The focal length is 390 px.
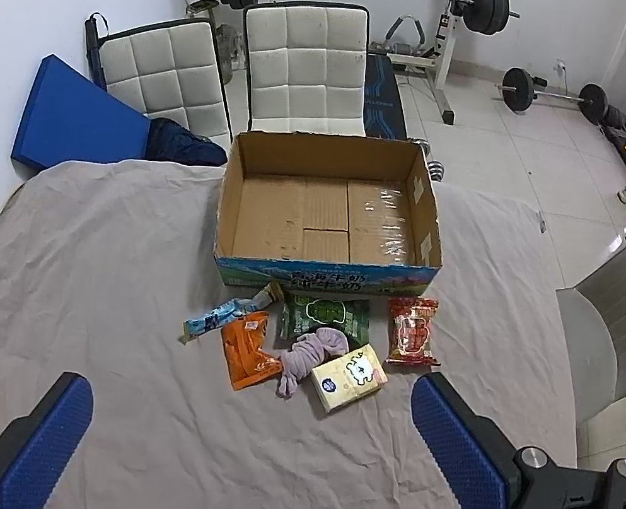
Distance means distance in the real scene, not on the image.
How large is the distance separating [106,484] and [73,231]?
1.544ft

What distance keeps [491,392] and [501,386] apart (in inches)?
0.92

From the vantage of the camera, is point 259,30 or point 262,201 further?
point 259,30

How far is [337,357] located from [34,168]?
2.664 ft

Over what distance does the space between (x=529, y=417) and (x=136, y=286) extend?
0.715 metres

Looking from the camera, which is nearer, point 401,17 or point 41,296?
point 41,296

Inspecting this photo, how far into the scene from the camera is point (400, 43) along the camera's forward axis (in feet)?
7.243

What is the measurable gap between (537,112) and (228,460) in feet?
9.463

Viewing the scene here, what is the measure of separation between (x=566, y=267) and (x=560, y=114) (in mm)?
1474

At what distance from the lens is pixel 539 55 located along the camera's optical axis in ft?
7.231

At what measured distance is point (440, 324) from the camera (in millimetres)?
621

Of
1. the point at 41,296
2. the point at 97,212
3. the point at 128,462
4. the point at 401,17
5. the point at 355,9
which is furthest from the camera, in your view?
the point at 401,17

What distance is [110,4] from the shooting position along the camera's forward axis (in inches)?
39.07

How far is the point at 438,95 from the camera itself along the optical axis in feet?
7.204

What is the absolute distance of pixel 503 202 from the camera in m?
0.777

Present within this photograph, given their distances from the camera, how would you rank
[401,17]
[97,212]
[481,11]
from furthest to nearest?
[401,17], [481,11], [97,212]

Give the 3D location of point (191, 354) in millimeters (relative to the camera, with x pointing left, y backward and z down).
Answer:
(184, -562, 156)

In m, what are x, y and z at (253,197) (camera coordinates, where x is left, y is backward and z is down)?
(0.112, -0.722, -0.108)

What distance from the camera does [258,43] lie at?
111.0cm

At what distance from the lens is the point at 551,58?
7.236 feet

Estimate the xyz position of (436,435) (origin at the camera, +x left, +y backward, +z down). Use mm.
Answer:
(-40, -106, 55)

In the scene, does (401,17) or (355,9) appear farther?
(401,17)

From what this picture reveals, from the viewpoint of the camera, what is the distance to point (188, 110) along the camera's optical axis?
46.19 inches
